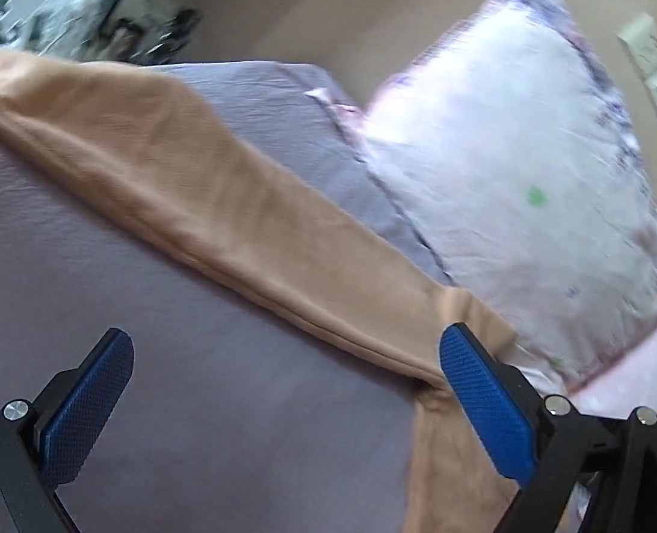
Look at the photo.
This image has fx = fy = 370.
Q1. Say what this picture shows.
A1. A gripper's view of a folded tan cloth item lying on a grey fabric surface beside a pale pillow-like object.

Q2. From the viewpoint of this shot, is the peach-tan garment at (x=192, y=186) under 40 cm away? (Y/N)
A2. Y

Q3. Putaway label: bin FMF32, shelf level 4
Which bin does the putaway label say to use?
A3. The label says bin FMF32.

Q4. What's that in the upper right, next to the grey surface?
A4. It looks like a whitish pillow or cushion with a purplish patterned edge.

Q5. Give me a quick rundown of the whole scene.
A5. A long tan piece of fabric, possibly a garment, lies folded across a grey cloth-covered surface. A pale pillow-like item with a purplish patterned edge sits at the upper right. Two black gripper fingers with blue textured pads reach in from the bottom corners.

